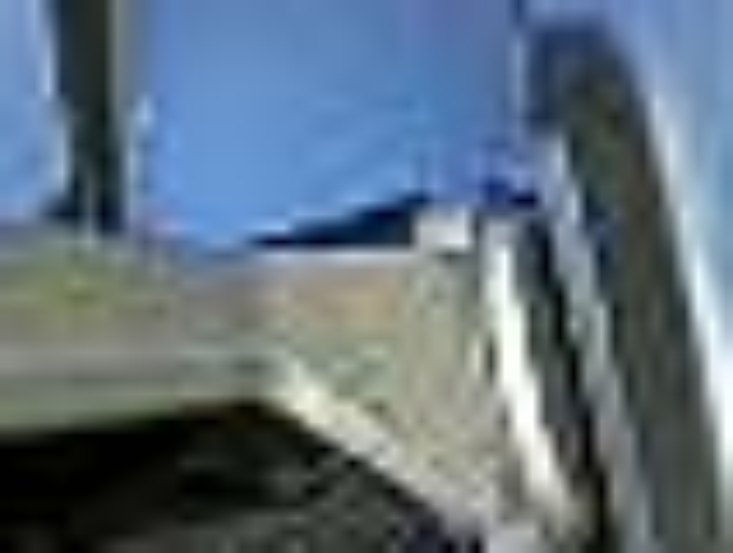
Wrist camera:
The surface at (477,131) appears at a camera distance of 46 centimeters.
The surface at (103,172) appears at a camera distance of 51 centimeters.
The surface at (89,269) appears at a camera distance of 21 centimeters.
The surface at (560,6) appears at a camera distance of 42 centimeters.
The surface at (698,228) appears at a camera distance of 39 centimeters.
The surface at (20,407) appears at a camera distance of 19 centimeters.
